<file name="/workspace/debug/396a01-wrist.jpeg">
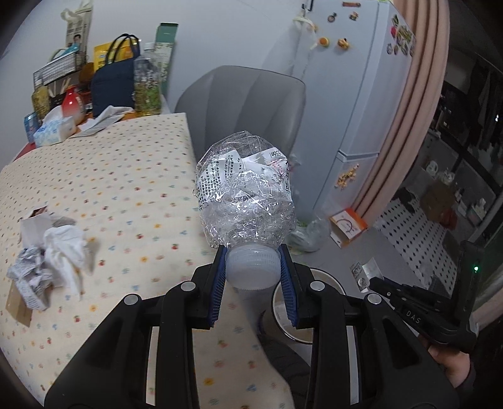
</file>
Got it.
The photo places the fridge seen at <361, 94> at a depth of 65.7 cm.
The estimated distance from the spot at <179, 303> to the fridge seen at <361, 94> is 93.8 cm.
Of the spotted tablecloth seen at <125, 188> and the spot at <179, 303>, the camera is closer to the spot at <179, 303>.
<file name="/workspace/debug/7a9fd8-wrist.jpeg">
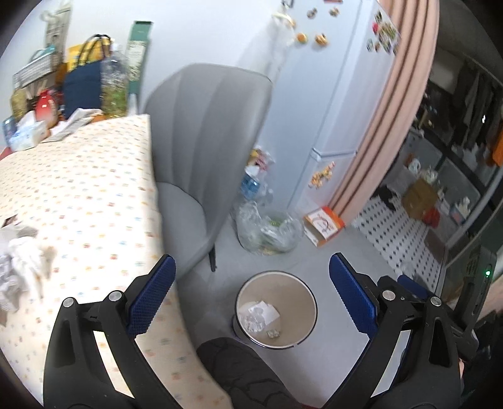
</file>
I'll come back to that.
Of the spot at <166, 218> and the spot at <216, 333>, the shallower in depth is the spot at <166, 218>.
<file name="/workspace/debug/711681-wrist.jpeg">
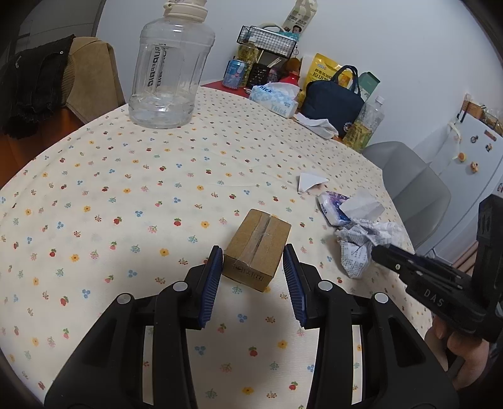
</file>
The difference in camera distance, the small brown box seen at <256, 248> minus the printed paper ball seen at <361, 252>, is -6.9 cm.
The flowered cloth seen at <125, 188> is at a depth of 16.6 cm.
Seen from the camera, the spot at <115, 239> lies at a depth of 12.8 cm.
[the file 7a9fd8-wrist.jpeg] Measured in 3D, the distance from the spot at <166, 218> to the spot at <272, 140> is 77.9 cm.
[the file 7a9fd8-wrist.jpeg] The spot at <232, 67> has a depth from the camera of 52.5 cm.
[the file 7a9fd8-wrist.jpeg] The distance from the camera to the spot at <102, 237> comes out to 18.1 cm.
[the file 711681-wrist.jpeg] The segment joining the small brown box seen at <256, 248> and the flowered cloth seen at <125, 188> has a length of 14.6 cm.
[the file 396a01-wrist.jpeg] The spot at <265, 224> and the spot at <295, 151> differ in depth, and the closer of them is the spot at <265, 224>.
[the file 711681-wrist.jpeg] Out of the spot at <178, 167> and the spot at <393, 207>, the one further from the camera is the spot at <393, 207>.
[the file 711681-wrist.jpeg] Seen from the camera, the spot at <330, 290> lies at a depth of 7.3 cm.
